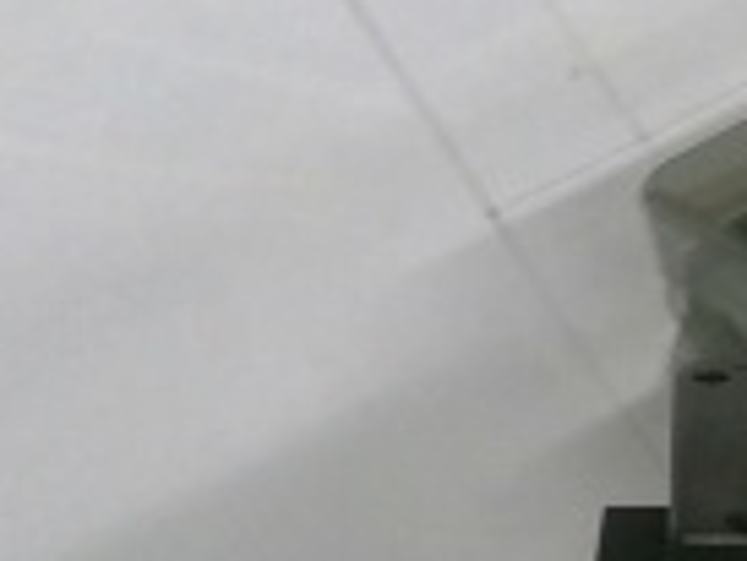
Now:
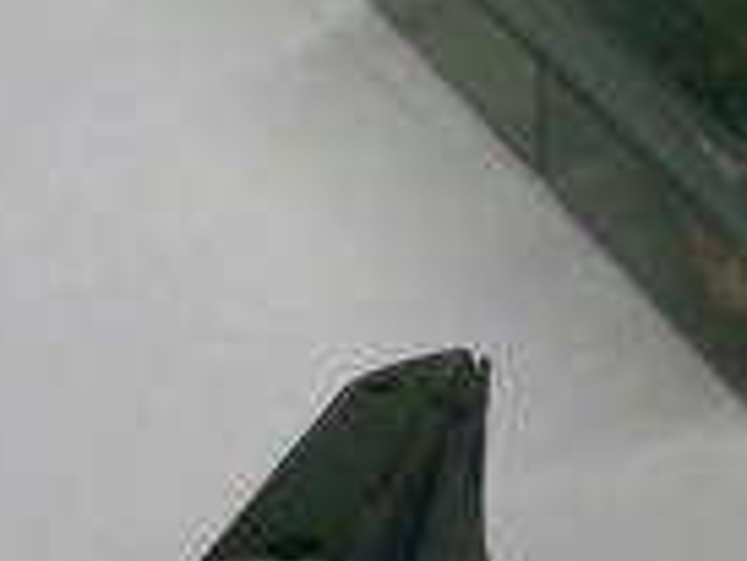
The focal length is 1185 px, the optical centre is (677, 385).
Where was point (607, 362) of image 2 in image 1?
out of view
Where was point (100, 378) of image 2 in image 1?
out of view
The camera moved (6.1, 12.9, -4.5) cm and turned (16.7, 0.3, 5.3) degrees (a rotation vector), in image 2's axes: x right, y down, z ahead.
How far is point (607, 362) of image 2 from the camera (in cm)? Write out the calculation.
Match in image 1: out of view, so can't triangulate
Depth ≈ 18.8 cm
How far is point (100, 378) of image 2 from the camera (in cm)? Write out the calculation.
Match in image 1: out of view, so can't triangulate
Depth ≈ 17.6 cm
